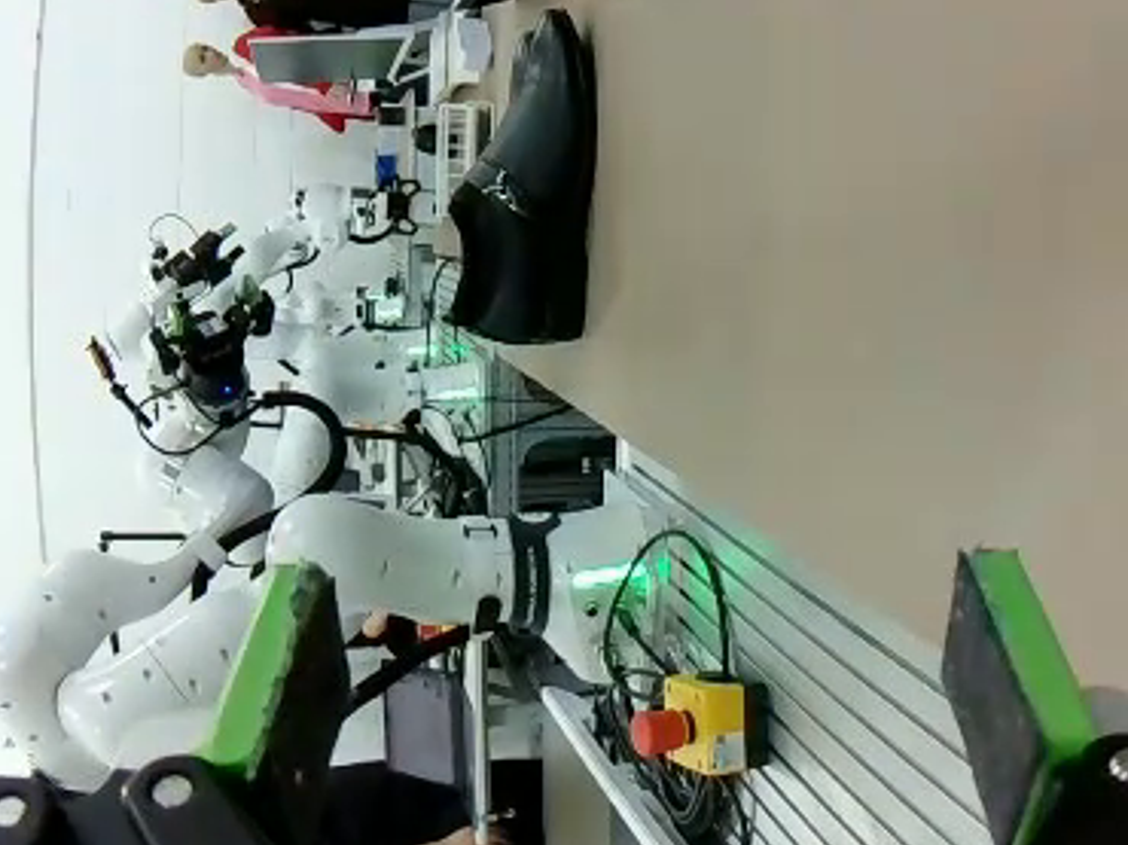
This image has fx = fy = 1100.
Question: Does the width of the loose shoes exceed 2 in? True or false?
Answer: True

Question: What's the end-to-end length of the loose shoes? Roughly is fine.
Answer: 10 in

Question: In this picture, how far from the camera is the loose shoes? Roughly is fine.
Answer: 34 in

